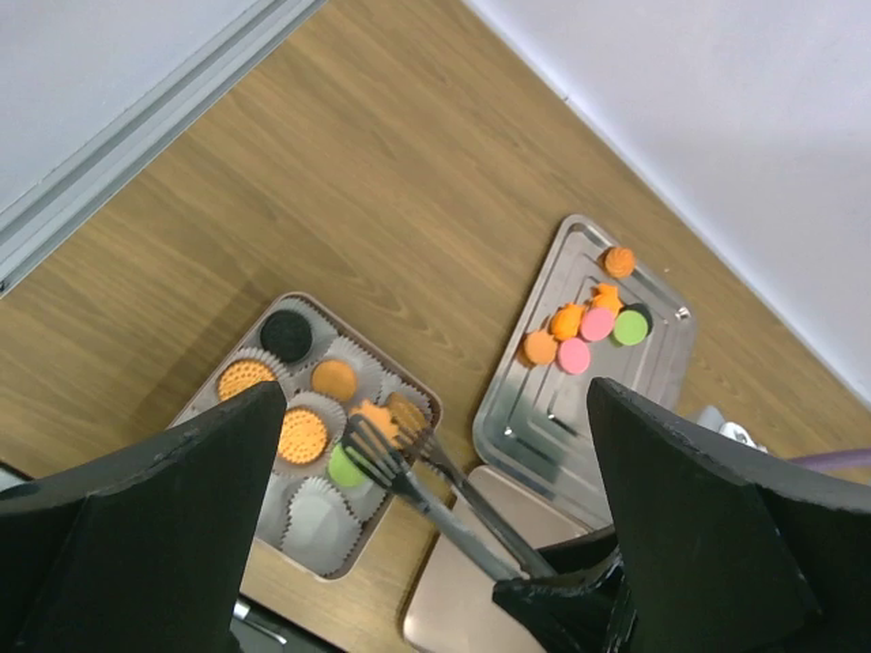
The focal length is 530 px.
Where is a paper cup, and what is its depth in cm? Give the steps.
Location: (321, 533)
Edge pixels: (297, 560), (341, 495)
Size in the image = √((341 − 297)² + (560 − 495)²) = 78 px
Physical size ≈ 6.2 cm
Depth = focal length × physical size / size in the image = 530 × 6.2 / 78 = 42.1 cm
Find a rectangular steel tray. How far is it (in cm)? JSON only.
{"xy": [531, 421], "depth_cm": 60.2}
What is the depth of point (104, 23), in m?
0.396
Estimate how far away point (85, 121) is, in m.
0.458
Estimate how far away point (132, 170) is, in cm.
47.3
